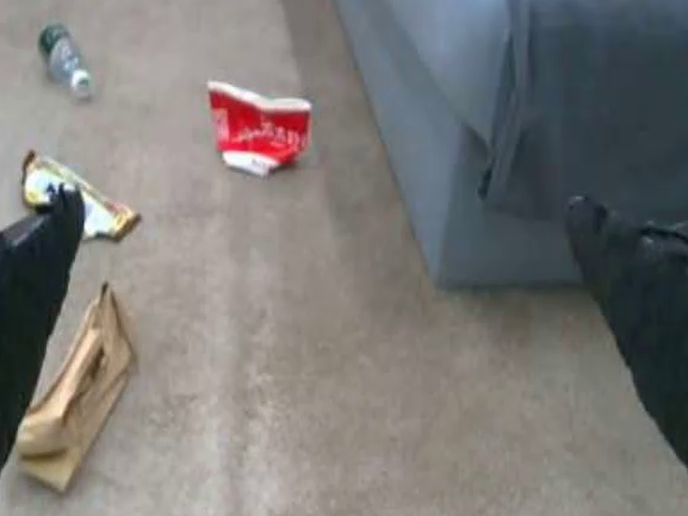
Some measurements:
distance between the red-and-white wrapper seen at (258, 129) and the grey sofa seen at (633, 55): 497 millimeters
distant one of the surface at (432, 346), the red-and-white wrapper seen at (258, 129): the red-and-white wrapper seen at (258, 129)
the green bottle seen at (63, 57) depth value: 960 millimeters
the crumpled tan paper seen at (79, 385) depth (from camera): 507 millimeters
